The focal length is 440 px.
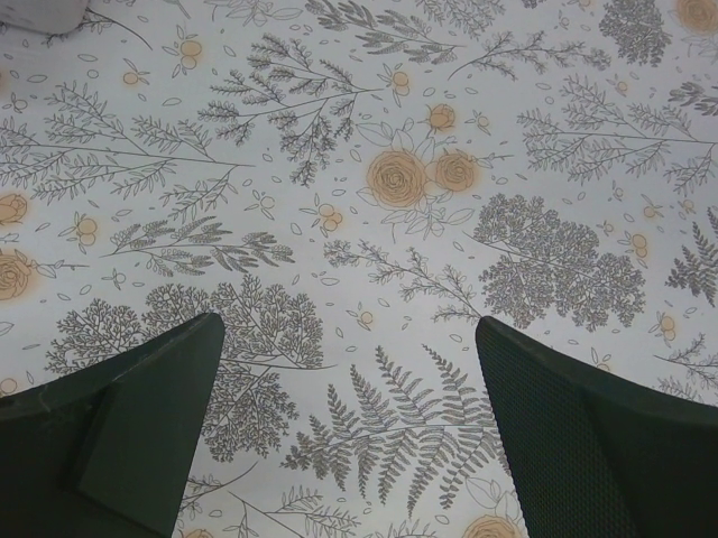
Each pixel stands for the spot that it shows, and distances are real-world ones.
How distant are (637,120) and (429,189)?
0.173m

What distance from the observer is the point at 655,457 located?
0.062 metres

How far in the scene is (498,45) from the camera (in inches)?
12.32

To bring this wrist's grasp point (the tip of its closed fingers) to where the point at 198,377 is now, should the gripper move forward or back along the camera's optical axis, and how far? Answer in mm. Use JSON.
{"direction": "back", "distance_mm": 20}

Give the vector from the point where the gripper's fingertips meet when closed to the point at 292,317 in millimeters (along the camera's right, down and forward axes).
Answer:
(-34, 9, 117)

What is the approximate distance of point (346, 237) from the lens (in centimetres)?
27.8

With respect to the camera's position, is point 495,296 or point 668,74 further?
point 668,74

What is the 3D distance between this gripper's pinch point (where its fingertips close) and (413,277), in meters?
0.138

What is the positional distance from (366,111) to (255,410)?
0.663ft

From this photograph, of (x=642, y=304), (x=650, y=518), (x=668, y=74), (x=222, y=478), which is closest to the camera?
(x=650, y=518)

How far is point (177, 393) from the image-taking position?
0.373 feet

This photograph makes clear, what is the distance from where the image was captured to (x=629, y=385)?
88 millimetres

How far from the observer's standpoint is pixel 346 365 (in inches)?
10.51

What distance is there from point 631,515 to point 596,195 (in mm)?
286

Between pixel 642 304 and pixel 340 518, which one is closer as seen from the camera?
pixel 340 518

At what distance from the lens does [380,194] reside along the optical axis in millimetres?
285

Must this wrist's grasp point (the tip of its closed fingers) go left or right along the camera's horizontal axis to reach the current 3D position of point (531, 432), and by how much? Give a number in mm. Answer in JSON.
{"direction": "right", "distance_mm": 44}

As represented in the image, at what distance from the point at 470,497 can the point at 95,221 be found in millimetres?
280

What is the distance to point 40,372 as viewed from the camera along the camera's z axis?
24.3 centimetres

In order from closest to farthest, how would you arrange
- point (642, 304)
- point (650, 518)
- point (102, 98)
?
point (650, 518) → point (102, 98) → point (642, 304)

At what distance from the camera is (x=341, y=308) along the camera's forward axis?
0.271 metres

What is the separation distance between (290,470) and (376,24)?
0.969ft

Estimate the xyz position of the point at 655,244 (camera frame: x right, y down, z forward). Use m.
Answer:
(0.217, -0.020, 0.308)

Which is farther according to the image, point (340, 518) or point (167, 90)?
point (167, 90)

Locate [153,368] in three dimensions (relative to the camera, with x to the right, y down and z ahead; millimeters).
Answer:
(-45, 22, 100)

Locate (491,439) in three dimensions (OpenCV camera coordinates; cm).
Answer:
(8.8, 10.4, 27.3)

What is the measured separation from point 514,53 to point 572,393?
0.302m
